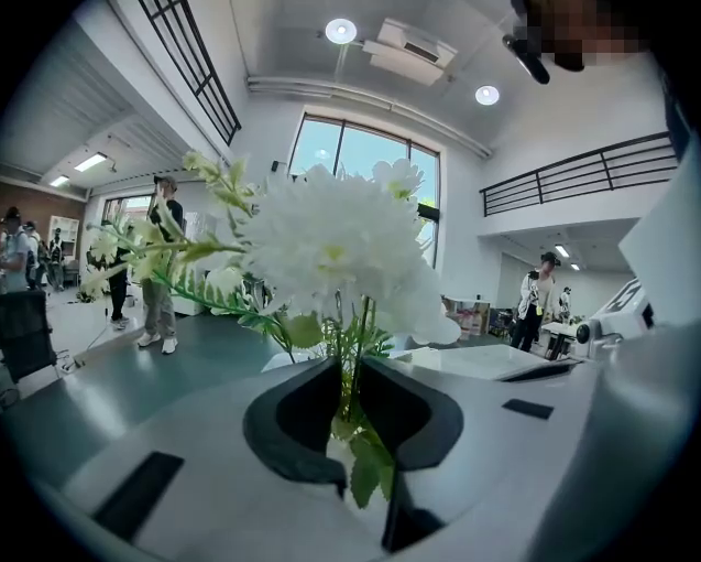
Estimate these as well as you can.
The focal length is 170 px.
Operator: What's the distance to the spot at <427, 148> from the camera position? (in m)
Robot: 3.51 m.
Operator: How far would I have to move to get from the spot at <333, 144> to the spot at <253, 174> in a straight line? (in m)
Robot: 1.88 m.
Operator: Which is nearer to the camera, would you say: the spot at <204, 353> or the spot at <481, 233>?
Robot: The spot at <204, 353>.
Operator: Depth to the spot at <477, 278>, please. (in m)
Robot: 3.79 m.
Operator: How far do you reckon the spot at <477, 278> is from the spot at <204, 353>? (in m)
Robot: 5.55 m.
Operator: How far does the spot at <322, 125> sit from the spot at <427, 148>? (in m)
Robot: 2.77 m.
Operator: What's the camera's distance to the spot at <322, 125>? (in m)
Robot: 3.00 m.
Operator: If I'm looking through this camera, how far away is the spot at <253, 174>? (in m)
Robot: 2.55 m.
